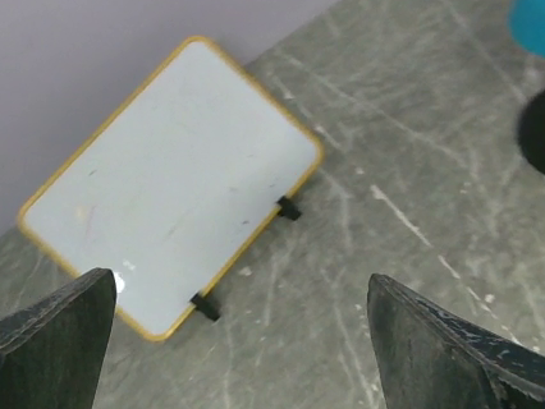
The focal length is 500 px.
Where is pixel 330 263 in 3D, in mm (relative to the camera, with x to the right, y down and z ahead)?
(65, 67, 563)

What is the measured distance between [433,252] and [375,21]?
347mm

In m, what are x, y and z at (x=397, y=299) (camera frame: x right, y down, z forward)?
(0.031, 0.024, 0.125)

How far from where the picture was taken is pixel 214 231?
1.845ft

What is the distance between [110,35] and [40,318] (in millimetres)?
542

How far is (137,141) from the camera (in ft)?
1.822

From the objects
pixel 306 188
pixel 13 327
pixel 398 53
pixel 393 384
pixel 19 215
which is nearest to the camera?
pixel 13 327

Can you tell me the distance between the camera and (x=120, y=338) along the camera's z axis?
0.583 m

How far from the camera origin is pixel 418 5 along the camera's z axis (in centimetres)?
69.9

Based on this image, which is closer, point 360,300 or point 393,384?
point 393,384

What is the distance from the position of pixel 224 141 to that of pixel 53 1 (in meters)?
0.233

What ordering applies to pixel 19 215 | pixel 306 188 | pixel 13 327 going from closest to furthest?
pixel 13 327
pixel 19 215
pixel 306 188

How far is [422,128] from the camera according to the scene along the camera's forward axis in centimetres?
61.2

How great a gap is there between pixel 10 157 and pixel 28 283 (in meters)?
0.168

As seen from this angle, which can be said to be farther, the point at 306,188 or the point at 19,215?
the point at 306,188

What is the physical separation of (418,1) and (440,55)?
0.332 feet

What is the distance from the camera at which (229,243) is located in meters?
0.565

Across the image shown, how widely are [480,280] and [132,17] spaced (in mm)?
482

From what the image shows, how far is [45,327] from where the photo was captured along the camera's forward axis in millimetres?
104

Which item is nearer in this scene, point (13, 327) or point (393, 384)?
point (13, 327)

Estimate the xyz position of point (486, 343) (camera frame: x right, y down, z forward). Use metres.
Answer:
(0.040, 0.026, 0.096)

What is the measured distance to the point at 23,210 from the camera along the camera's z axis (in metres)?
0.524

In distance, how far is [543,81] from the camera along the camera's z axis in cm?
60.2
